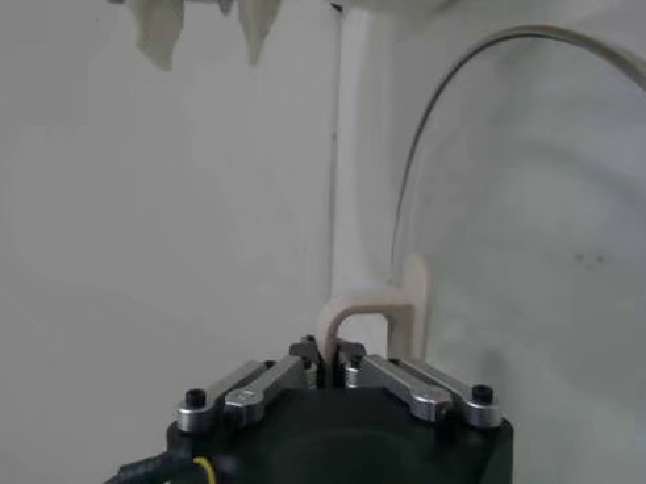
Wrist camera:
what is distance of point (447, 41) to the camera
(Unit: millimetres)
Answer: Approximately 289 millimeters
Can you tell me which is farther away, point (441, 154) or point (632, 387)?
Answer: Point (441, 154)
Distance of point (90, 201) from the lens? (Unit: millimetres)
Answer: Approximately 570 millimeters
From where this photo was taken, how far away is point (80, 113)? (Unit: millimetres)
Answer: Approximately 550 millimeters
